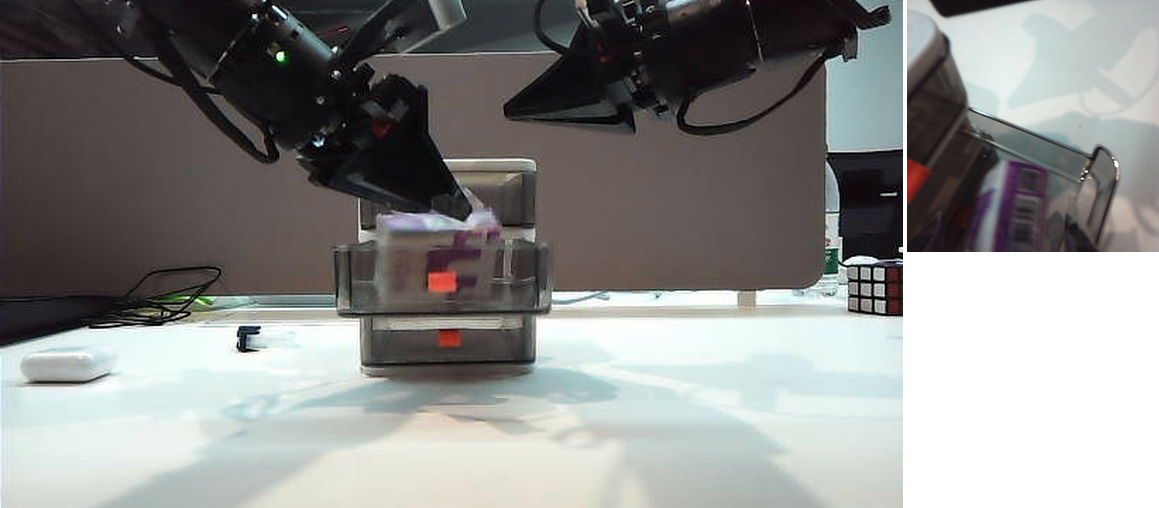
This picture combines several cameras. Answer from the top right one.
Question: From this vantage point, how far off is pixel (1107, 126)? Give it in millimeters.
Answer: 254 millimeters

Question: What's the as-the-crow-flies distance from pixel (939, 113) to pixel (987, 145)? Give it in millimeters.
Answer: 77 millimeters

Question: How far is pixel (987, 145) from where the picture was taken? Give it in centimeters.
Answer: 20 centimeters

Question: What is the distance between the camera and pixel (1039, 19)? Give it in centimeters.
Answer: 34 centimeters

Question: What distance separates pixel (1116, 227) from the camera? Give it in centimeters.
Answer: 21 centimeters

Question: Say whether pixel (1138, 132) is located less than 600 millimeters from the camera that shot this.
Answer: yes

